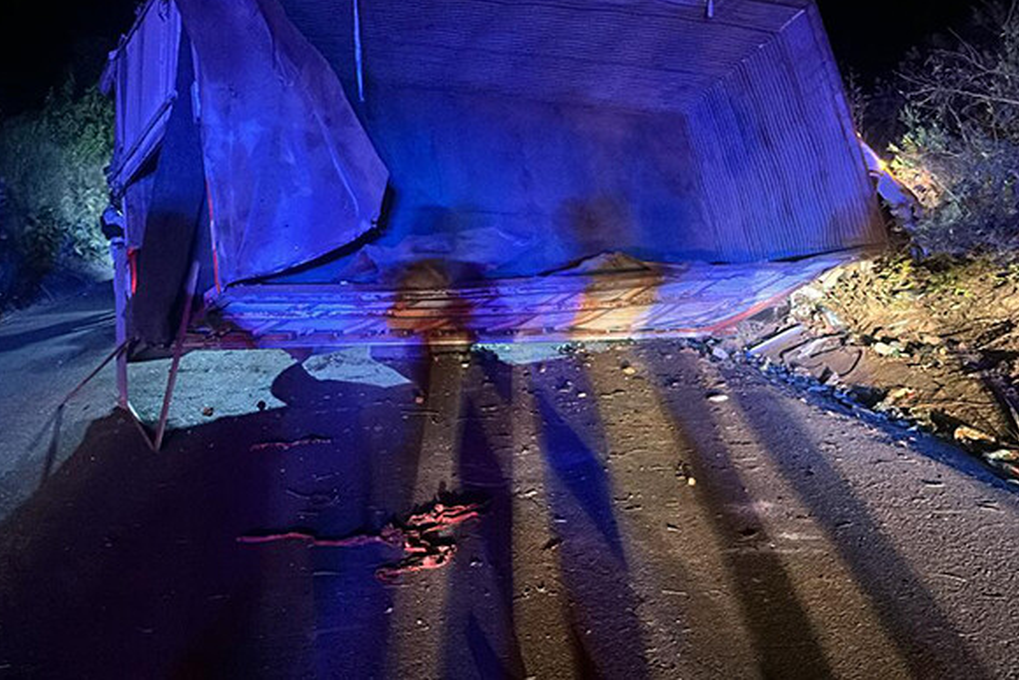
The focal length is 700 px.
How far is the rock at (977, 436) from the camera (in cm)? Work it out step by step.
Edge pixels: (955, 428), (994, 444)
Real size ≈ 21.2 cm
Size in the image = √((994 - 955)² + (444 - 428)²) = 42 px
Depth = focal length · real size / size in the image = 700 · 21.2 / 42 = 353.3 cm
